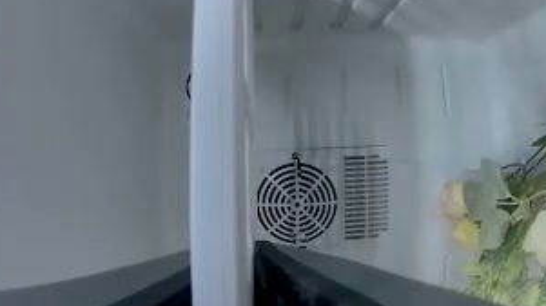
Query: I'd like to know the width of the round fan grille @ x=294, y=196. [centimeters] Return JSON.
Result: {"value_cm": 8.1}
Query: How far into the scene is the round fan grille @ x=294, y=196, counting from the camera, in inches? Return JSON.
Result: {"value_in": 10.5}
